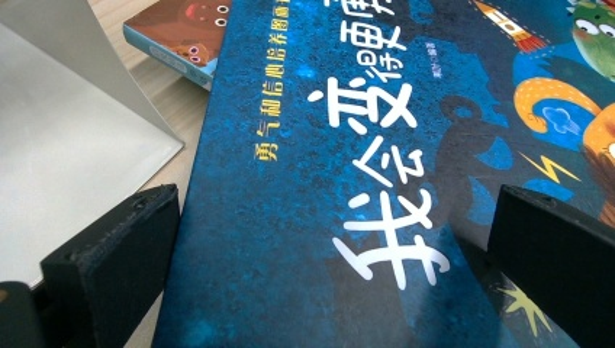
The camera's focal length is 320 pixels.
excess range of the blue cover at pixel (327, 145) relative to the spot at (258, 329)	2.7 cm
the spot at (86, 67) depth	14.6 cm
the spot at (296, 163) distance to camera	9.4 cm
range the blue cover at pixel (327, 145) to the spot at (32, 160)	13.1 cm
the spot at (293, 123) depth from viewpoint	10.1 cm
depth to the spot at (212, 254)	7.8 cm
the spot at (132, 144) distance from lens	14.6 cm
